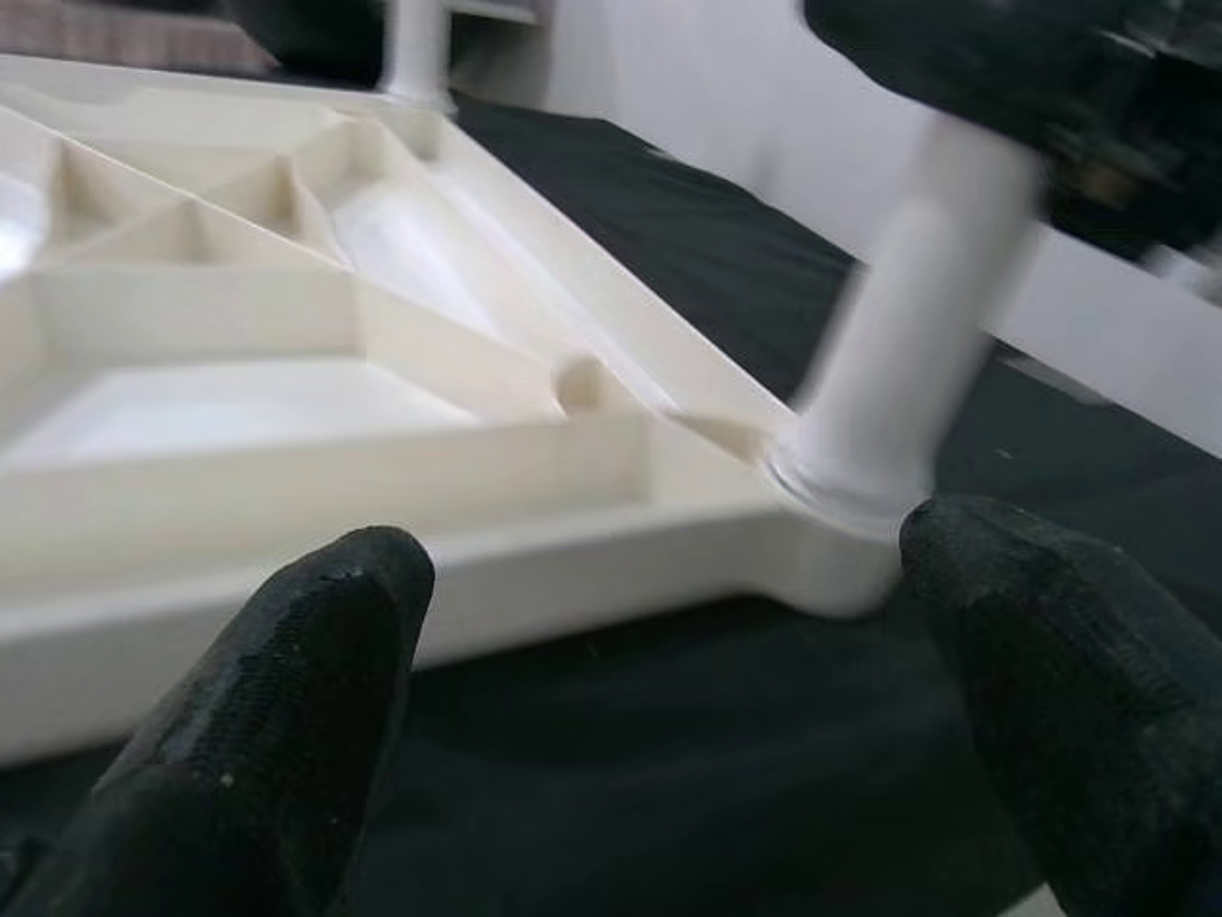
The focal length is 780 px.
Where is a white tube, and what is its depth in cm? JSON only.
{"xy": [892, 381], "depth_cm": 23.9}
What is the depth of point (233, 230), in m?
0.364
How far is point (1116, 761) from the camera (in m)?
0.063
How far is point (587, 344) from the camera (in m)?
0.344
